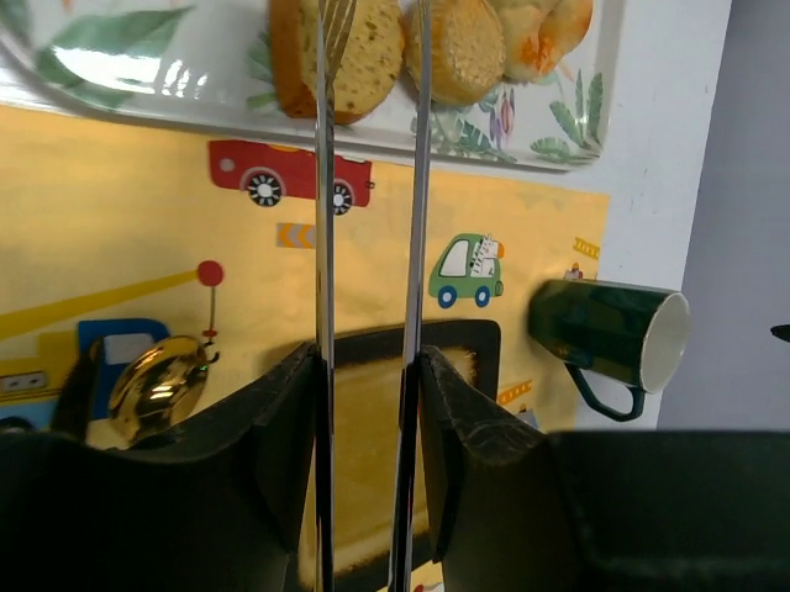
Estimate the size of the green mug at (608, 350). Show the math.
Physical size: about 11.6 cm
Endpoints: (538, 341), (679, 360)
Size in the image = sqrt((679 - 538)^2 + (360 - 341)^2) = 142 px
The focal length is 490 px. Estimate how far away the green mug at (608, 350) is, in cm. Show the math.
Distance = focal length * physical size / size in the image = 490 * 11.6 / 142 = 40.0 cm
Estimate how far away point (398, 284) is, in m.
0.34
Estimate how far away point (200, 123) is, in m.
0.23
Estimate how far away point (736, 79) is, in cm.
65.3
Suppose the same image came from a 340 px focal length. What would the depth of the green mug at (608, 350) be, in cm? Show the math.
Distance = focal length * physical size / size in the image = 340 * 11.6 / 142 = 27.8 cm
